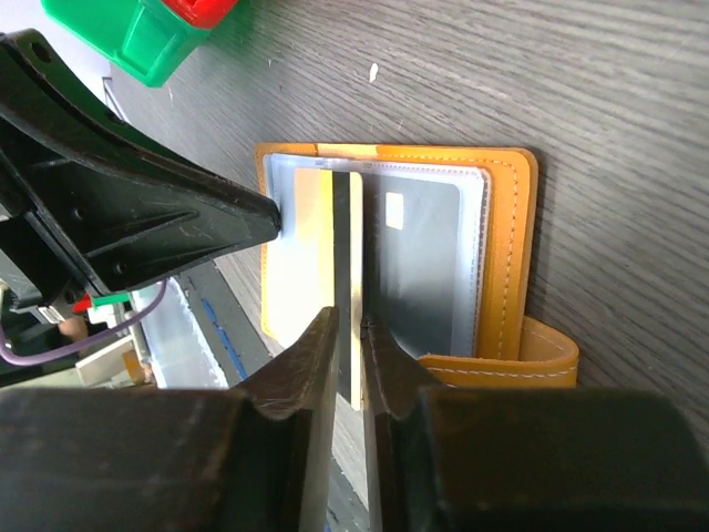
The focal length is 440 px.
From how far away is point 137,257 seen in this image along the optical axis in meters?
0.195

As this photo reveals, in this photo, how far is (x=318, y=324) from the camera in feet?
0.412

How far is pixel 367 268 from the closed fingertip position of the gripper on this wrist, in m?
0.018

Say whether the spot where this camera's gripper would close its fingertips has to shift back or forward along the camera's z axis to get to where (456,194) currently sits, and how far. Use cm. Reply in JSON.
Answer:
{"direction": "back", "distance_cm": 3.7}

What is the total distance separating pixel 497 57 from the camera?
102mm

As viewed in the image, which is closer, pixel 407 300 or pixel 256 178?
pixel 407 300

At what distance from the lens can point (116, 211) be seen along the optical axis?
180 mm

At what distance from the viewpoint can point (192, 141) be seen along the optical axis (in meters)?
0.331

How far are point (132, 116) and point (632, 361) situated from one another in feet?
1.894

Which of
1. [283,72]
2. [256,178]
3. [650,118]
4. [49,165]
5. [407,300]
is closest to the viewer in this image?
[650,118]

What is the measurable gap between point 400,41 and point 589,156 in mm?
68

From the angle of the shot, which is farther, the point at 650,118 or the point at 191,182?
the point at 191,182

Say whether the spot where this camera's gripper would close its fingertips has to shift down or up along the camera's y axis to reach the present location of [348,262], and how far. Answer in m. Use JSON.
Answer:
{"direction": "up", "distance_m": 0.019}

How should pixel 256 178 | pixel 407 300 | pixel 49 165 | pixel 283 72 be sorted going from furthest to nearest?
pixel 256 178, pixel 283 72, pixel 49 165, pixel 407 300

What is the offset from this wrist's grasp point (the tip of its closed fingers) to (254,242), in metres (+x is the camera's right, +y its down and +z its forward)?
(-0.044, -0.029, 0.051)

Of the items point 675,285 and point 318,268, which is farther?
point 318,268

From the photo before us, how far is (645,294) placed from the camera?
0.086 metres

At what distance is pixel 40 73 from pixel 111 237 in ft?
0.213

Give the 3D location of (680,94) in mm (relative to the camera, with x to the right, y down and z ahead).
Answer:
(57, -30, 75)

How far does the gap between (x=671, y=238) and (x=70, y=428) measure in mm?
95

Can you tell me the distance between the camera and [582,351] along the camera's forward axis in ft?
0.328

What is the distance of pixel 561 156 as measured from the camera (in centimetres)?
9.5

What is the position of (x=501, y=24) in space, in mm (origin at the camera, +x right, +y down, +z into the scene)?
(34, -56, 100)

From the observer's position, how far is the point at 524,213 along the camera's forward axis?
0.100 m

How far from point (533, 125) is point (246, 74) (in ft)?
0.560

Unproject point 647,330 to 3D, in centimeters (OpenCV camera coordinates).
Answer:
(5.9, 1.3, 8.7)

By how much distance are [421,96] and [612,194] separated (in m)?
0.061
